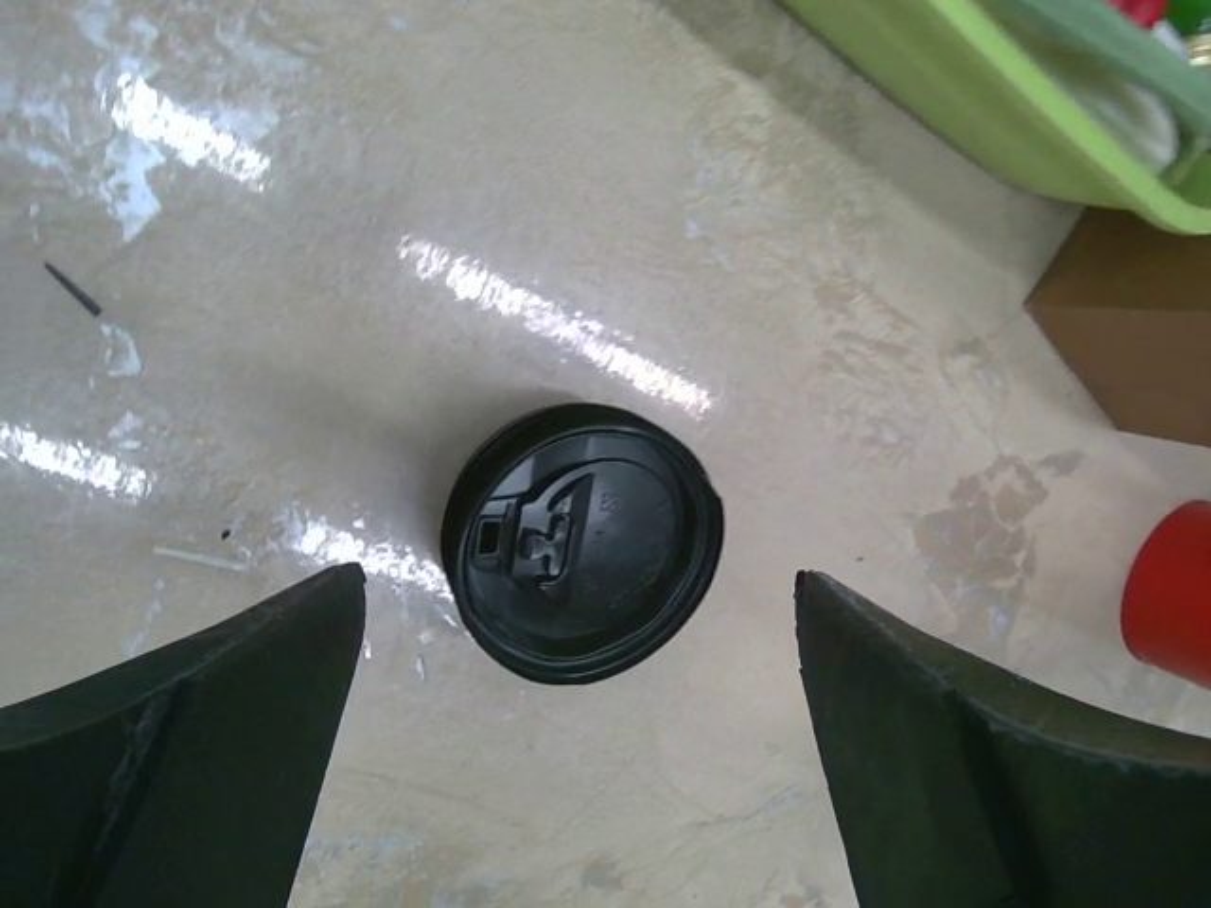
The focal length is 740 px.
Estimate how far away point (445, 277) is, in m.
0.236
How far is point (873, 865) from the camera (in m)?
0.104
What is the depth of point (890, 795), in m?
0.098
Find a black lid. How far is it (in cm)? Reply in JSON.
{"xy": [581, 528], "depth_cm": 24.4}
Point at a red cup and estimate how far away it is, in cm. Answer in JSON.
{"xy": [1166, 596], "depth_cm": 40.9}
